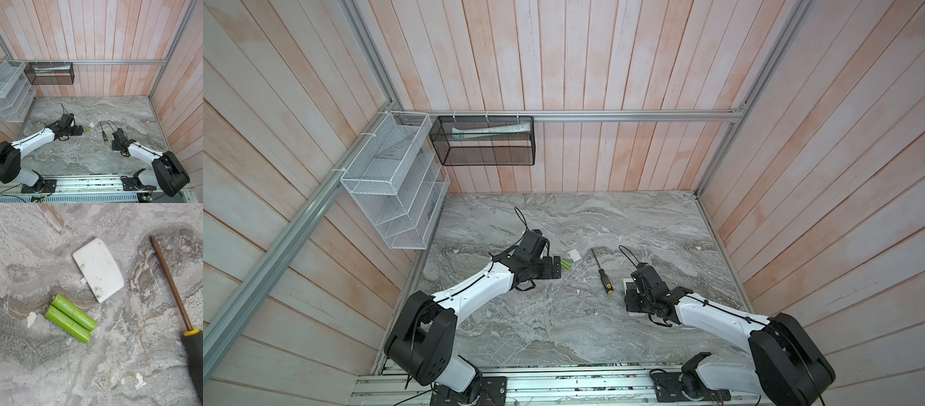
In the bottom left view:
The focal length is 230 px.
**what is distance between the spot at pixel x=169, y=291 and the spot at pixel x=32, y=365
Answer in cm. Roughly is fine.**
16

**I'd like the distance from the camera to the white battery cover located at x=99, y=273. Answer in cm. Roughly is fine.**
22

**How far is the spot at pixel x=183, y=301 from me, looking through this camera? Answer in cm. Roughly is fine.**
27

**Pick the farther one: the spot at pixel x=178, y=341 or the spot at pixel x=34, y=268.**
spot at pixel x=178, y=341

